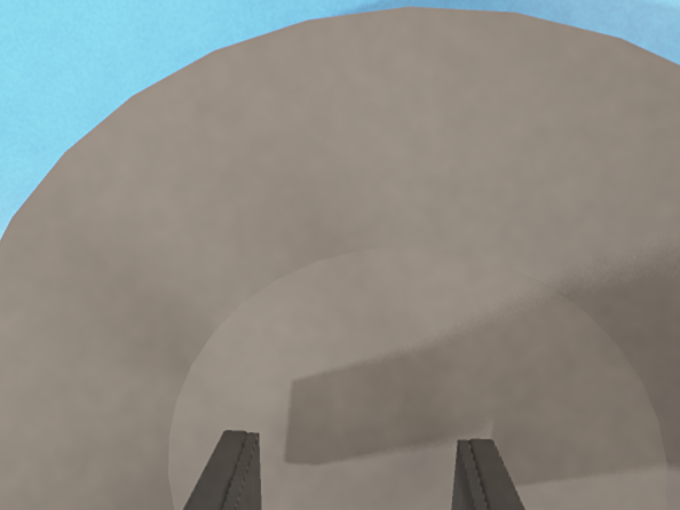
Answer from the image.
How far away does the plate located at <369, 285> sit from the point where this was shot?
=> 3.9 in
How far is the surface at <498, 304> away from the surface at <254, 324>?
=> 1.7 in
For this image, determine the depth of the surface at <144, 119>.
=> 3.4 in
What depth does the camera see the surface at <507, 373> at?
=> 3.9 in
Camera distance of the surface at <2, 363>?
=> 3.9 in
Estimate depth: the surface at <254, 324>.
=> 4.1 in
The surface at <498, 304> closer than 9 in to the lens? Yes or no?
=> Yes
